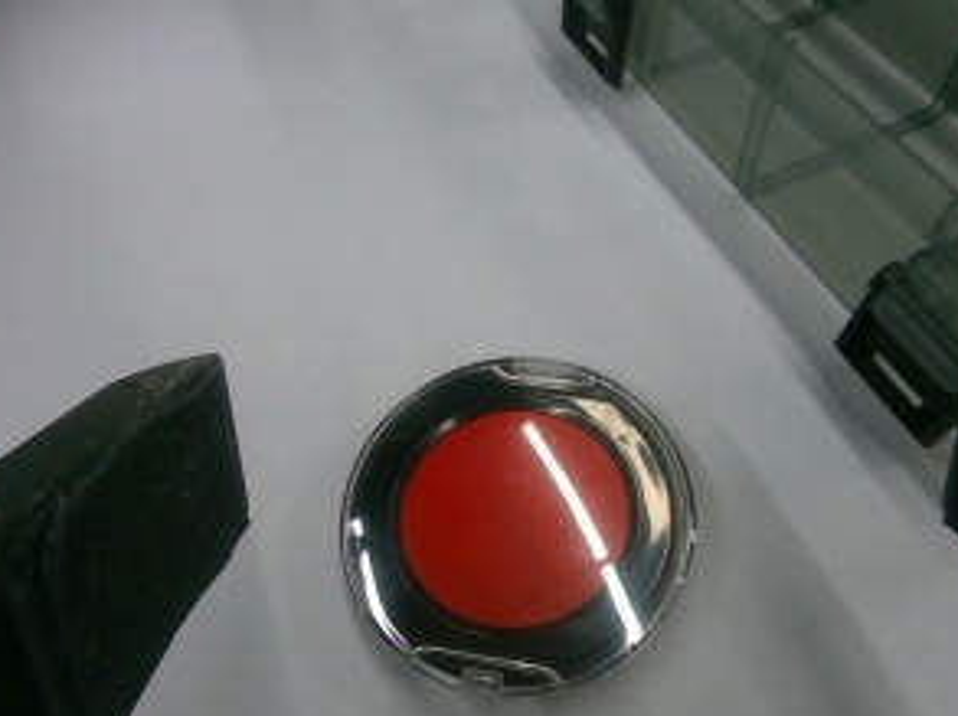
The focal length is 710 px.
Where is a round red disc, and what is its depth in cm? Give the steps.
Position in the image: (514, 492)
Opposite edges: (400, 519), (629, 519)
Size in pixels = 629 − 400 = 229 px
Physical size ≈ 4.0 cm
Depth = focal length × physical size / size in pixels = 710 × 4.0 / 229 = 12.4 cm
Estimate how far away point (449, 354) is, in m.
0.150
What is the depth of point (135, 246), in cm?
16.9
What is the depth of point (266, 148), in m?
0.185
